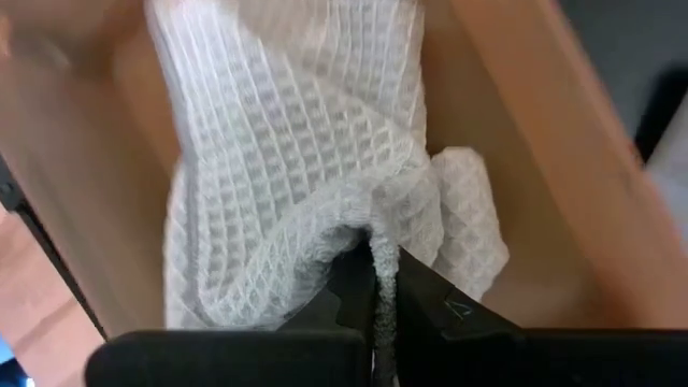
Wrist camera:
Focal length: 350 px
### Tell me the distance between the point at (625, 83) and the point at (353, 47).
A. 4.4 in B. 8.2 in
A. 4.4 in

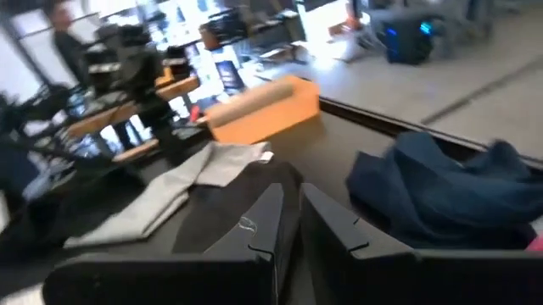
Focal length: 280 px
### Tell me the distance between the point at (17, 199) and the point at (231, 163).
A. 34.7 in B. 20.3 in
B. 20.3 in

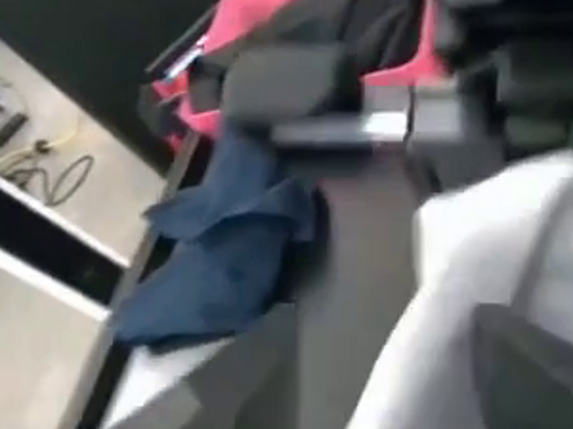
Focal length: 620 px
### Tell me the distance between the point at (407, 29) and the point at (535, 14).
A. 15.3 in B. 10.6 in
A. 15.3 in

